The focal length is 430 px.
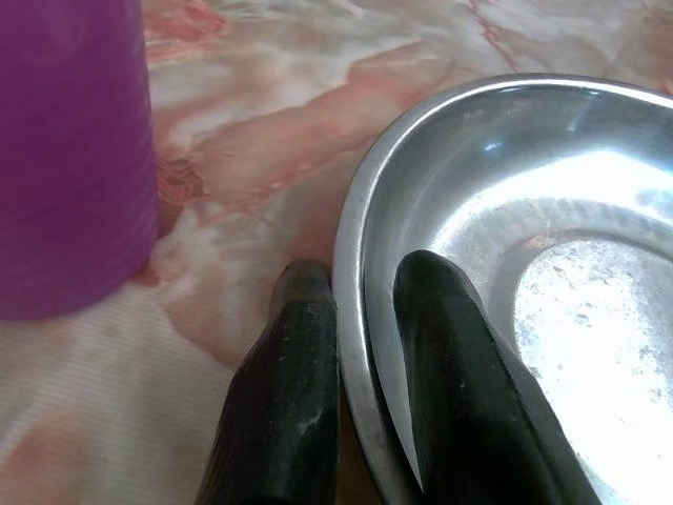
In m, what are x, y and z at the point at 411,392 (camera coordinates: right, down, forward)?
(0.013, 0.026, 0.079)

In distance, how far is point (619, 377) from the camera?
0.413ft

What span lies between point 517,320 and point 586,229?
0.054 m

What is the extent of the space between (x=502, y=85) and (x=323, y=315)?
0.388 feet

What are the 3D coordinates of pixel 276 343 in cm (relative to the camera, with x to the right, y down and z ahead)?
(-1.0, 1.5, 6.8)

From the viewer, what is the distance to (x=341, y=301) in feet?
0.318

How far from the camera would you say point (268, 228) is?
13.7 cm

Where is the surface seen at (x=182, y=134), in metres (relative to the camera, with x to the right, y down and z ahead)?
(-0.059, -0.044, 0.158)

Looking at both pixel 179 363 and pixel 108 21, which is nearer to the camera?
pixel 108 21

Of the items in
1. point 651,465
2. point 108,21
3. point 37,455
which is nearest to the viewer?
point 108,21

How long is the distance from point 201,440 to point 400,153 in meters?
0.096

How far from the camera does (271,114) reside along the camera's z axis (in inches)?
6.84

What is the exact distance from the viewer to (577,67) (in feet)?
0.797

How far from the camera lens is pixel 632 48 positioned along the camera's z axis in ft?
0.890

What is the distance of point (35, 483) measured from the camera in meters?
0.088

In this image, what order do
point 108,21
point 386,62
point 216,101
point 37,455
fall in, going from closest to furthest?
point 108,21, point 37,455, point 216,101, point 386,62

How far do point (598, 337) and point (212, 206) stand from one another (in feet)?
0.424

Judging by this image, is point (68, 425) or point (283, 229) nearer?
point (68, 425)

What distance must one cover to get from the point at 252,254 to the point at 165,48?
123 mm

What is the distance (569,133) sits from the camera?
0.164 m

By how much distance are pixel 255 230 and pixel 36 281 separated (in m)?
0.060

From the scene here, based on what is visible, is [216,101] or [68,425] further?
[216,101]

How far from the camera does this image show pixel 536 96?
15.5cm
